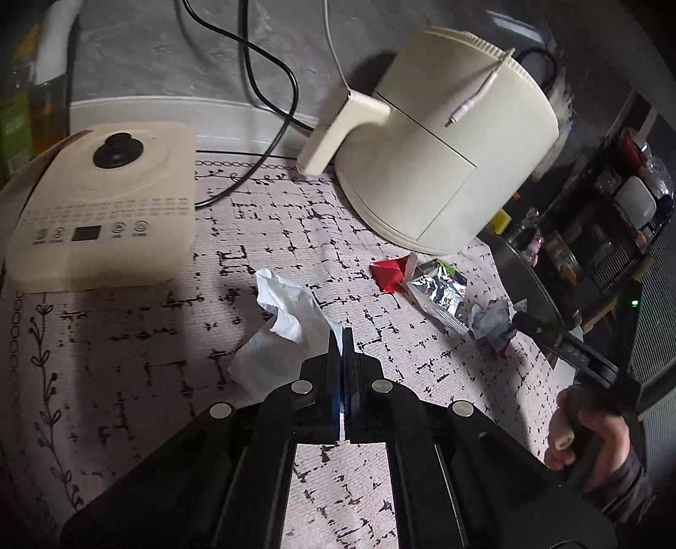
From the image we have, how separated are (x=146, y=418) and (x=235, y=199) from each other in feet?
0.688

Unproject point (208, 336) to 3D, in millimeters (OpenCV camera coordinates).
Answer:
(-83, 43, 150)

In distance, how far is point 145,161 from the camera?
0.175m

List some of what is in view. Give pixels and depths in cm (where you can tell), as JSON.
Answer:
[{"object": "red scrap", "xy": [391, 273], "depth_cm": 25.3}, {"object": "crumpled white tissue", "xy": [282, 320], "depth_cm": 13.2}, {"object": "cream induction cooker", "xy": [101, 202]}, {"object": "foil packet", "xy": [439, 291], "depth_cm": 25.1}, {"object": "patterned counter mat", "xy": [148, 337], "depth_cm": 12.8}]

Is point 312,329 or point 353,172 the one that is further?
point 353,172

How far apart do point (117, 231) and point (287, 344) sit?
0.141 metres

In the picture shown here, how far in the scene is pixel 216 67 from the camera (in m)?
0.225

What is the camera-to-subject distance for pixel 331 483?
0.120 m

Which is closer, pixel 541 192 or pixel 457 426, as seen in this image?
pixel 457 426

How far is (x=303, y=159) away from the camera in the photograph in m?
0.277

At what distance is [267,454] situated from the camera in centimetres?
5.0

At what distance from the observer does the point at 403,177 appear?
0.810 ft

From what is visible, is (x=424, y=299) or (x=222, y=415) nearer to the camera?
(x=222, y=415)

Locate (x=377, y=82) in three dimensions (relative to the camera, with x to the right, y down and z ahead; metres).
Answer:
(0.063, -0.297, 0.330)

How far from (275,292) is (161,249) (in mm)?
83

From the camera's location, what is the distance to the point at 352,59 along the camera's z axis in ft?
0.931

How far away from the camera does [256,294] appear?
0.611 feet

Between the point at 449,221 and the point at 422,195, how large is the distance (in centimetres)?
5.0
